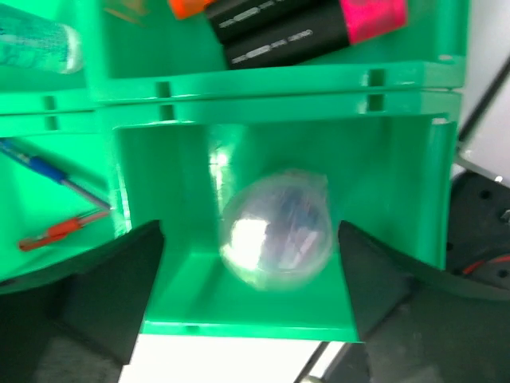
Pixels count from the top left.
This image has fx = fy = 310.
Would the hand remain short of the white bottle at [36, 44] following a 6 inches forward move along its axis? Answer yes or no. No
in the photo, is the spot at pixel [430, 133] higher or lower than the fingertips Higher
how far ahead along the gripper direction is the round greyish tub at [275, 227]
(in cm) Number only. 0.8
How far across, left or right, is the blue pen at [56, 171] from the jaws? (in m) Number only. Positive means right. -0.150
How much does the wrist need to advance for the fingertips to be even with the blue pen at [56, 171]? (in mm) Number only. 78
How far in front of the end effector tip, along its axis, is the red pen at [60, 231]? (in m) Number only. 0.052
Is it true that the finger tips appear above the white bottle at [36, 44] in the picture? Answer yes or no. No
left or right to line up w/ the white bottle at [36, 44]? left
